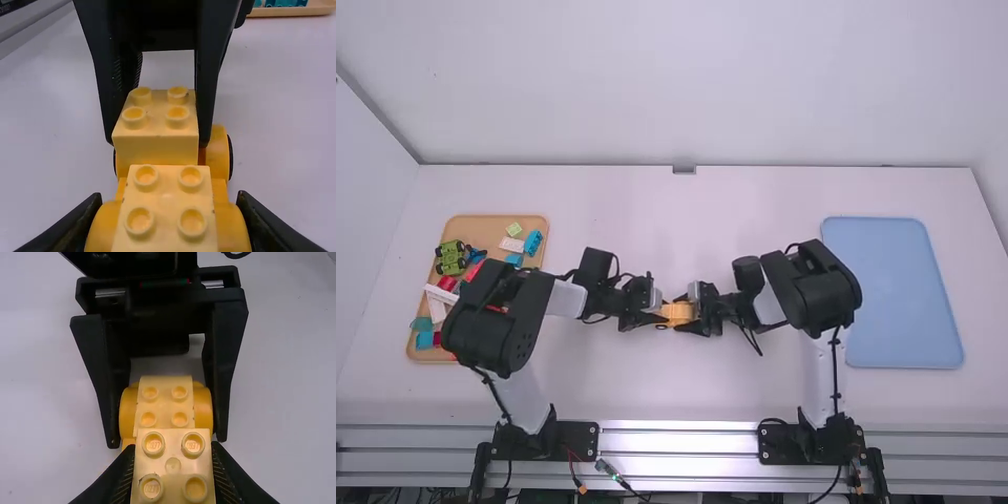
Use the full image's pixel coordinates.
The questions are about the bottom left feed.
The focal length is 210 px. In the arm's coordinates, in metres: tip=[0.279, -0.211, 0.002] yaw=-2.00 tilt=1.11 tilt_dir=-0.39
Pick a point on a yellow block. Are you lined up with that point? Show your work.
Yellow block: at (173, 483)
Spot straight below the gripper: (173, 454)
Error right in the image ≈ 0.000 m
Error up in the image ≈ -0.013 m
Image right, in the arm's axes = (cos(yaw), sin(yaw)) = (cos(-2.00), sin(-2.00)) = (-0.416, -0.909)
Image up, in the arm's axes = (-sin(yaw), cos(yaw)) = (0.909, -0.416)
Move = error right × image right + error up × image up = 0.000 × (-0.416, -0.909) + (-0.013) × (0.909, -0.416) = (-0.012, 0.005) m
Target = tip + move = (0.279, -0.211) + (-0.012, 0.005) = (0.267, -0.206) m
Distance to move = √((-0.012)² + 0.005²) = 0.013 m
Lined up (within 0.02 m)? 0.013 < 0.02, so yes
